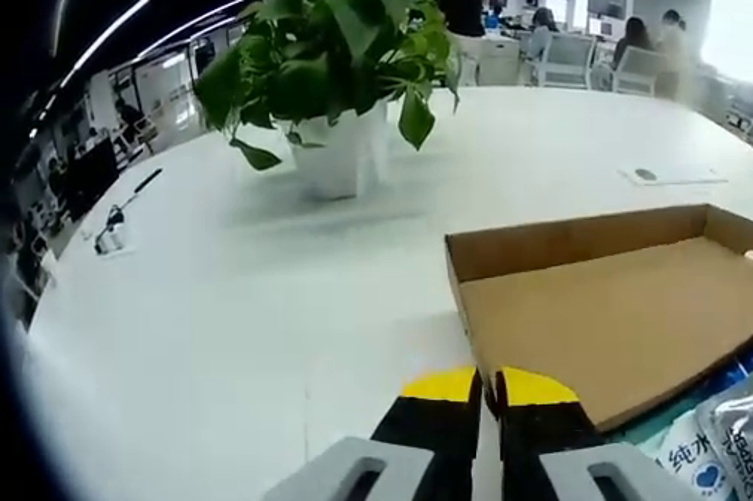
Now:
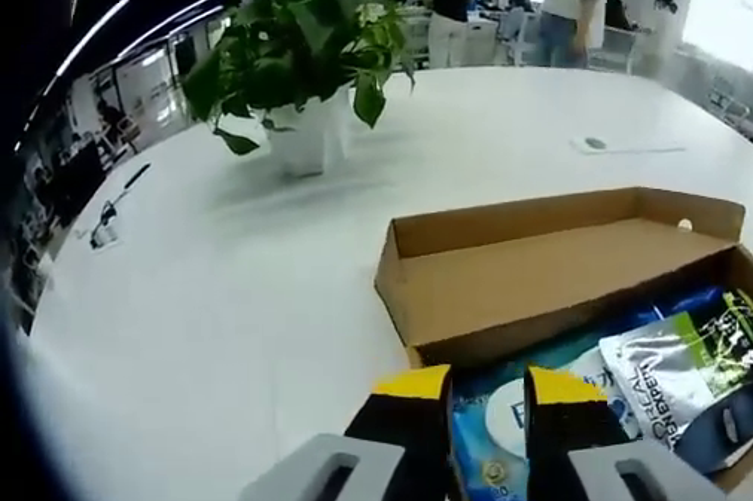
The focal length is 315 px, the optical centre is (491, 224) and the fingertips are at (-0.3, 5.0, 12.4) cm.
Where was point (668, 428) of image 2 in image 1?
out of view
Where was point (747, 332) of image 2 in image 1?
out of view
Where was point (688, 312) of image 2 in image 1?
out of view
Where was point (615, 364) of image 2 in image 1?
[709, 430]
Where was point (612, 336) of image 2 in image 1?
[705, 401]
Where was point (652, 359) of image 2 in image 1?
[741, 420]
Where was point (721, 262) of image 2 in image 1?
out of view
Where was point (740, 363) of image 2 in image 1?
out of view
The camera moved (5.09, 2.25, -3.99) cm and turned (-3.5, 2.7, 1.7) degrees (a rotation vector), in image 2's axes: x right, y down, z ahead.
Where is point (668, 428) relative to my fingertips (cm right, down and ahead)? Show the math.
In image 1: out of view, so can't triangulate
Depth ≈ 13.9 cm
Right of the camera ≈ 10.8 cm
Down from the camera ≈ 12.5 cm
From the fingertips = (right, down, depth) - fingertips = (10.8, 12.5, 13.9) - (-0.3, 5.0, 12.4) = (11.1, 7.5, 1.5) cm
If I closed now, would that point be between the fingertips? no
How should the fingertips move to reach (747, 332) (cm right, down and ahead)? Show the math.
In image 1: out of view, so can't triangulate
Depth ≈ 17.6 cm
Right of the camera ≈ 20.4 cm
Down from the camera ≈ 8.6 cm
From the fingertips = (right, down, depth) - fingertips = (20.4, 8.6, 17.6) - (-0.3, 5.0, 12.4) = (20.7, 3.6, 5.2) cm
If I closed now, would that point be between the fingertips? no
